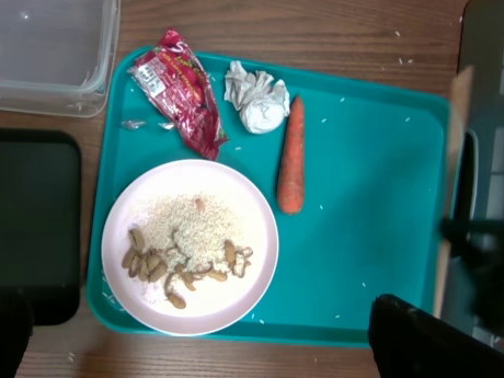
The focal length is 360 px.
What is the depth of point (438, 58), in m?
0.432
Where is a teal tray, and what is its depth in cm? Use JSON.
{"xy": [359, 239], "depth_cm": 42.1}
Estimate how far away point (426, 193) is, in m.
0.431
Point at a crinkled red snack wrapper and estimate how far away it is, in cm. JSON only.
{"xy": [168, 71], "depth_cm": 36.7}
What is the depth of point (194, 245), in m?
0.376
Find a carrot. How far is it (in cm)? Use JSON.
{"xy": [291, 175], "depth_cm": 38.2}
